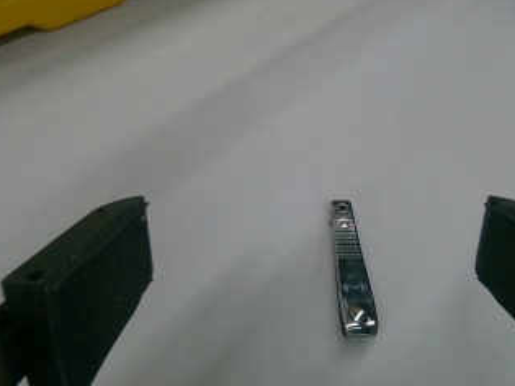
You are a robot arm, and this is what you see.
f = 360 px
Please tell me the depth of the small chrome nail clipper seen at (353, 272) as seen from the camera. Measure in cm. 13.6 centimetres.
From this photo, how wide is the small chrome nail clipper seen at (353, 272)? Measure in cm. 1.2 centimetres.
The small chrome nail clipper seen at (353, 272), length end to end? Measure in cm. 5.8 centimetres.
